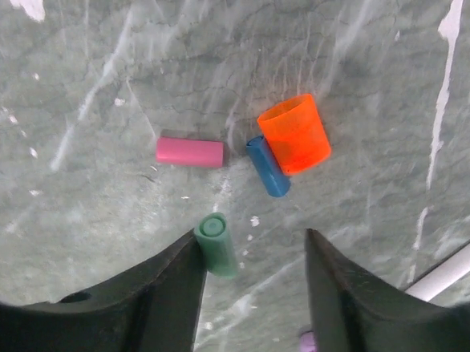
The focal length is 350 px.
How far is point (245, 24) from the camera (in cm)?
14.6
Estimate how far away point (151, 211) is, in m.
0.179
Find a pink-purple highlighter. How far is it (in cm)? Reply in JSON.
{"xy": [178, 151], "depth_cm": 15.8}
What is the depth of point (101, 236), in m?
0.181
